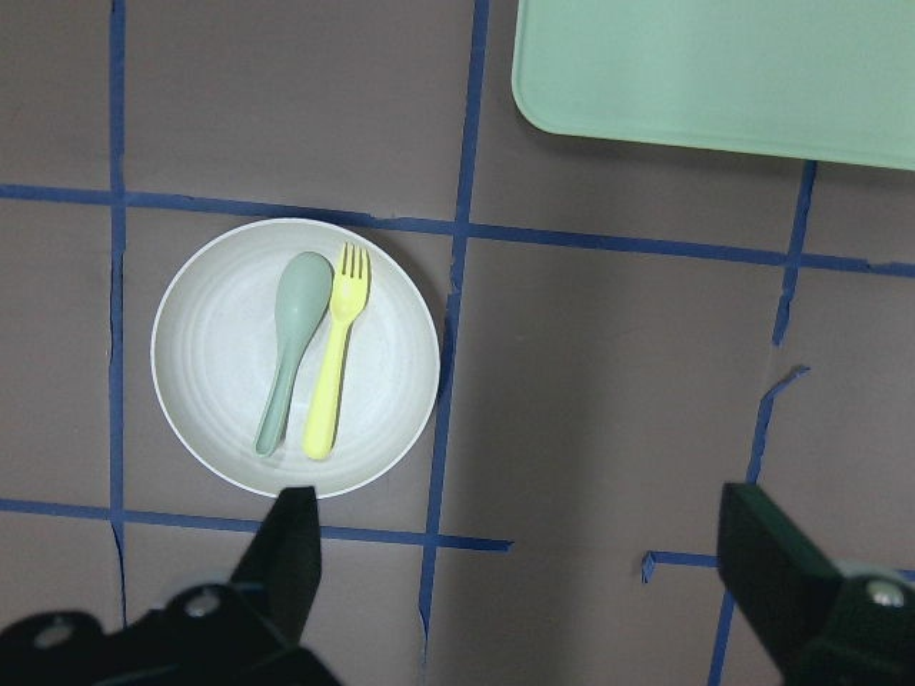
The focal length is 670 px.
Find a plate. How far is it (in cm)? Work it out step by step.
Position in the image: (213, 358)
Edge pixels: (150, 358), (439, 358)
Apparent span = 439 - 150 = 289 px
Real span ≈ 20.2 cm
Depth = focal length · real span / apparent span = 670 · 20.2 / 289 = 46.8 cm
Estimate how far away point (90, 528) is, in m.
0.511
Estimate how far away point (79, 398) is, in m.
0.493
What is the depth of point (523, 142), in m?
0.461
